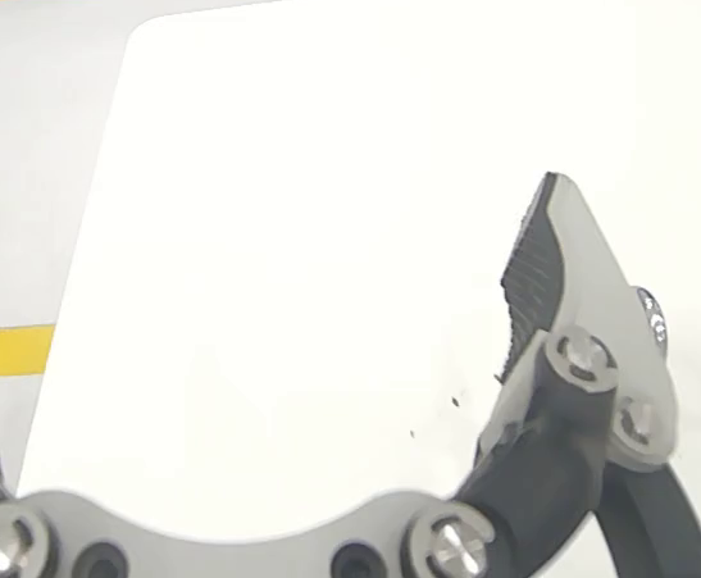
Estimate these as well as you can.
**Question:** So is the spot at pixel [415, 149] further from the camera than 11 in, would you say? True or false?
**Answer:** true

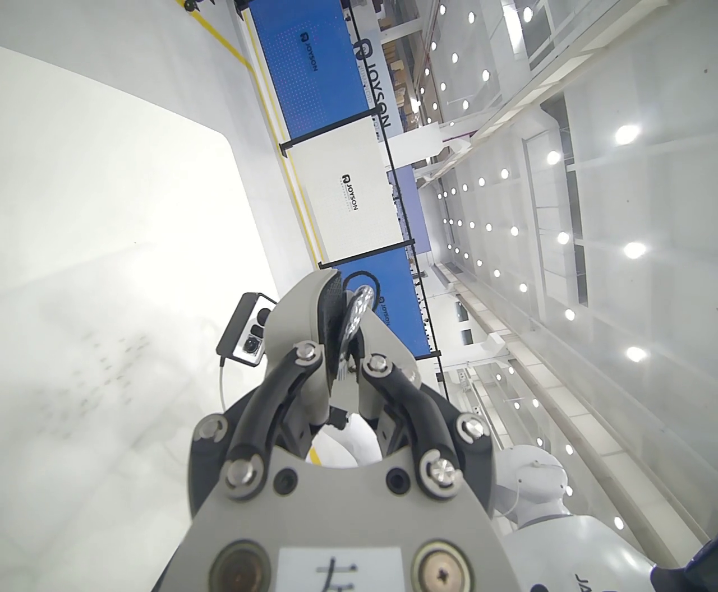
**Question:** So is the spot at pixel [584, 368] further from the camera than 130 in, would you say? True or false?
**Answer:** true

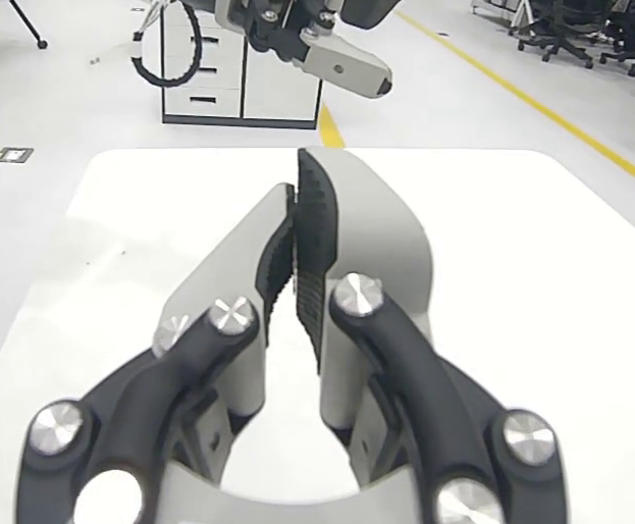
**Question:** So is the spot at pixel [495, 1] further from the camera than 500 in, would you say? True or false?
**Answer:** false

